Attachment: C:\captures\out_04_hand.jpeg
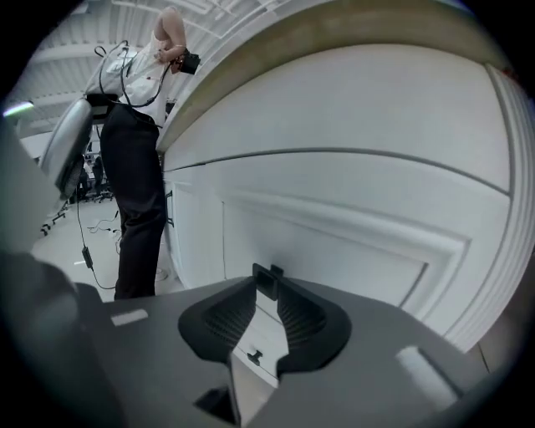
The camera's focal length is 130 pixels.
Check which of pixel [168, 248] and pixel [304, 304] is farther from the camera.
Pixel [168, 248]
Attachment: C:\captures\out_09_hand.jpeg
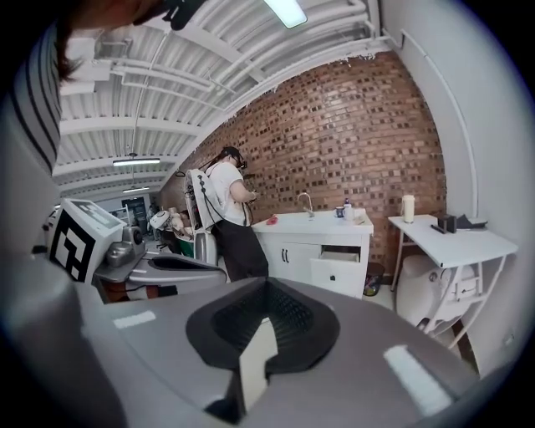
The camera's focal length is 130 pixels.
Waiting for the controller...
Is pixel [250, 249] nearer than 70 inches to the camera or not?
Yes
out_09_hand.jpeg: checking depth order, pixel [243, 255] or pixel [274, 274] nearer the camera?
Pixel [243, 255]
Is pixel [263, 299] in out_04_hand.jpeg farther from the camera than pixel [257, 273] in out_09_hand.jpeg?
No
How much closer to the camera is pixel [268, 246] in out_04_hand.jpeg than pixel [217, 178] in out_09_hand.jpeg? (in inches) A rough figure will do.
29 inches
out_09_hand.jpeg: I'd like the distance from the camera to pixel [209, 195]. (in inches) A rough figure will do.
Approximately 32 inches
